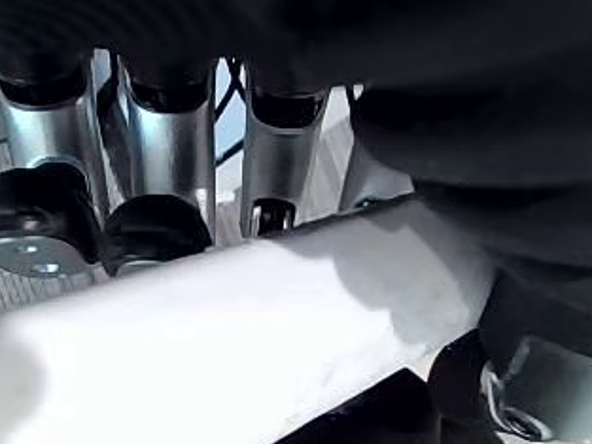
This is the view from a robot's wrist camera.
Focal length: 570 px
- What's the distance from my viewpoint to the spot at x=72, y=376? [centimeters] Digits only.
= 6.4
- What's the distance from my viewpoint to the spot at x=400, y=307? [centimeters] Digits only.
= 8.5
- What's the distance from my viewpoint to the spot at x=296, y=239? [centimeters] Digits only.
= 8.3
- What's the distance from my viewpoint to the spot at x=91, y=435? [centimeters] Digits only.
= 6.1
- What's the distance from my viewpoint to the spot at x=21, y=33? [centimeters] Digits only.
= 8.4
